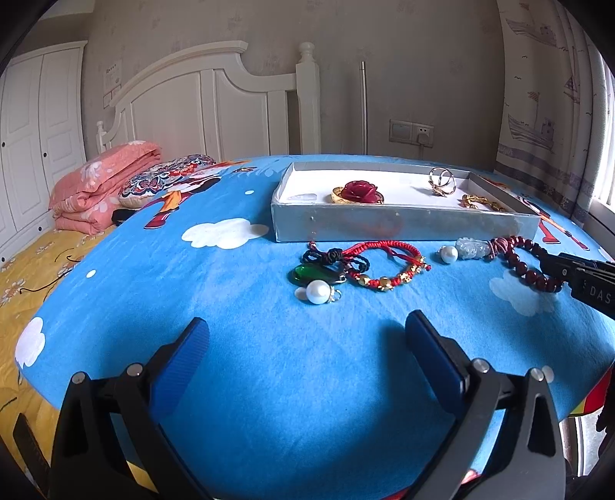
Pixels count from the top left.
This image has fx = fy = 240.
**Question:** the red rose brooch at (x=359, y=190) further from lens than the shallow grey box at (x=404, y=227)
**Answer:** yep

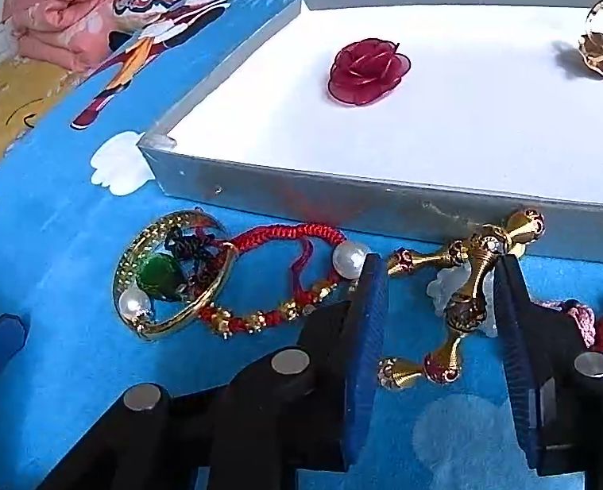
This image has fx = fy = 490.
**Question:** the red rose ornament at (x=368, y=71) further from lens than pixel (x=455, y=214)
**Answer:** yep

